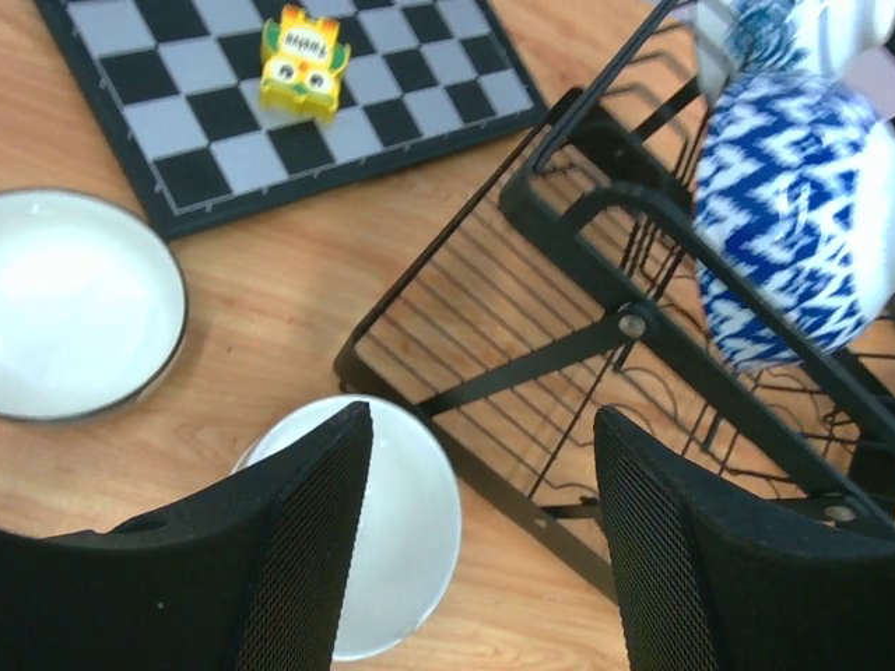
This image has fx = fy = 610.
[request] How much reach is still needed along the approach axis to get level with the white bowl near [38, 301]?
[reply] It's 12.8 centimeters.
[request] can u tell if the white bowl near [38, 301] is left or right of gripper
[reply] Easy: left.
